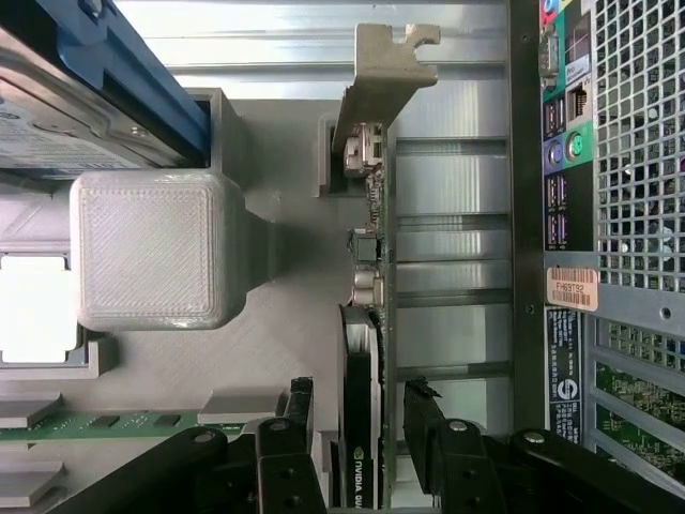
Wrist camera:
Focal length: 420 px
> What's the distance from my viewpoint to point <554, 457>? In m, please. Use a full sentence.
Along the camera's viewing axis, point <554, 457> is 0.089 metres out.
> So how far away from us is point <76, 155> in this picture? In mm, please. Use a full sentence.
Looking through the camera, point <76, 155> is about 153 millimetres away.
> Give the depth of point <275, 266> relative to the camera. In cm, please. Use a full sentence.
The estimated depth of point <275, 266> from the camera is 21.3 centimetres.
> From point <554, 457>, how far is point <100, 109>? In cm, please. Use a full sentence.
Going straight from point <554, 457> to point <100, 109> covers 13.5 centimetres.
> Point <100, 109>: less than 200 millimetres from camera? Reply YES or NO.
YES
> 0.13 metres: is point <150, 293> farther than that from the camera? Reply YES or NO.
NO
